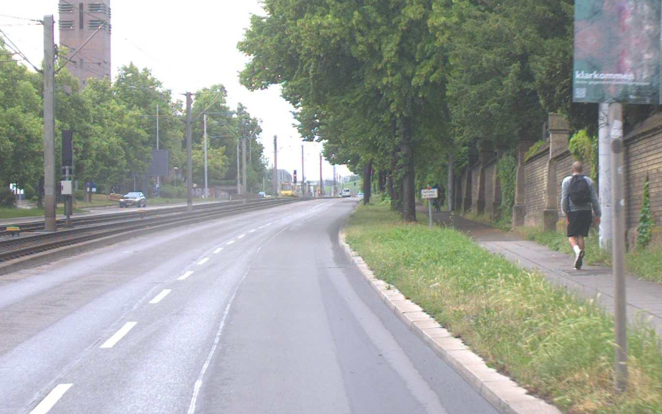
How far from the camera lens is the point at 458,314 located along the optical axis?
18449mm

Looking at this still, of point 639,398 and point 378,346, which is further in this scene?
point 378,346

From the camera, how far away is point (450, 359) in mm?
14953

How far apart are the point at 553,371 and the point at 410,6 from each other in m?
44.5

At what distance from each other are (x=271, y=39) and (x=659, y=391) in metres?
56.2

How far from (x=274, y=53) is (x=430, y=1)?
7.53 m

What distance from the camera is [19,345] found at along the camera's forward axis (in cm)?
1679

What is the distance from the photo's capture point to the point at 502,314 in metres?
17.9

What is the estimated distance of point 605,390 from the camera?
11.0 meters

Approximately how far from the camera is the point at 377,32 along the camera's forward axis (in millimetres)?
55360

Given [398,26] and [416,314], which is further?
[398,26]

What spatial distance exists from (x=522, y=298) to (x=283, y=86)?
156 feet

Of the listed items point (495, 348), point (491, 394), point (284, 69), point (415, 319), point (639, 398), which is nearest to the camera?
point (639, 398)

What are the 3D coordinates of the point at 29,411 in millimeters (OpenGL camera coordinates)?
(-2145, -1444, -11783)

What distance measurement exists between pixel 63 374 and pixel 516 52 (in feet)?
120

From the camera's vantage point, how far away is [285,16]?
202 feet

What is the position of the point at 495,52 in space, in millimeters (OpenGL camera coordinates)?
(4868, 4550, -49299)

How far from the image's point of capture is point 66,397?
41.6ft

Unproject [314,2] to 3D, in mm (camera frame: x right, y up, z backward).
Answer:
(-586, 7273, -59376)

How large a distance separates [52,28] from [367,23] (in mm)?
11047

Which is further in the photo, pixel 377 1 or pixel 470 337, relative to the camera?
pixel 377 1

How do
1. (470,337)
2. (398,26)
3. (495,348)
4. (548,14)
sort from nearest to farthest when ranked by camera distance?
(495,348) < (470,337) < (548,14) < (398,26)

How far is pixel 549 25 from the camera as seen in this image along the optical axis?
162 ft
